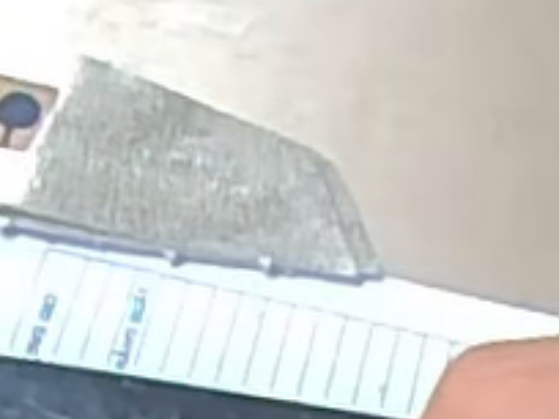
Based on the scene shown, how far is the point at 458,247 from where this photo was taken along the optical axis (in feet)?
1.320

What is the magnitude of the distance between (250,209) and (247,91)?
0.038m

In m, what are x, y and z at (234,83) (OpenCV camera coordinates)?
(-0.011, -0.031, 0.421)

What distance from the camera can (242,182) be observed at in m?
0.399

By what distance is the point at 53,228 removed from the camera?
1.274 ft

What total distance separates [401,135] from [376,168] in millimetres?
13

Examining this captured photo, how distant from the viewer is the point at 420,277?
394mm

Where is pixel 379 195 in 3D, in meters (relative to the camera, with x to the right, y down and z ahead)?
(0.023, -0.003, 0.407)

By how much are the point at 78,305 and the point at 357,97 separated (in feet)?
0.294

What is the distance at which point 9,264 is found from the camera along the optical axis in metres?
0.387

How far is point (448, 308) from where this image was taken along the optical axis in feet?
1.277

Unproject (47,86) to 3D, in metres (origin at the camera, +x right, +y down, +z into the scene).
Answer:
(-0.056, -0.030, 0.410)

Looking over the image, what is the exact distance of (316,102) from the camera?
41.9 cm

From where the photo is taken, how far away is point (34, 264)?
38.7cm

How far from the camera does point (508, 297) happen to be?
0.393 metres
